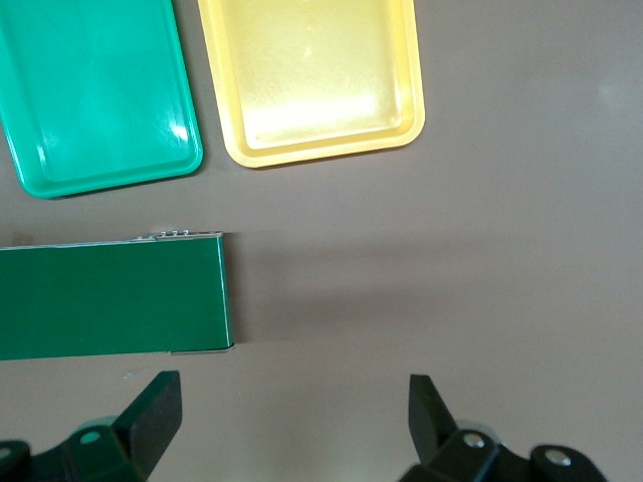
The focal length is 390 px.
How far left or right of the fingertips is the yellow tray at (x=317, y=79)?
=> right 0.6 cm
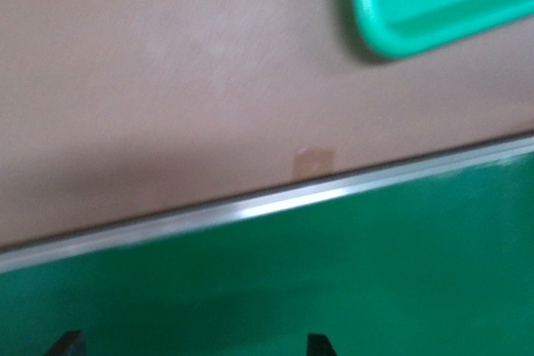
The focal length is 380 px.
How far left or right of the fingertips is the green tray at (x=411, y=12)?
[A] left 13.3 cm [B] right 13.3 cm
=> [B] right 13.3 cm
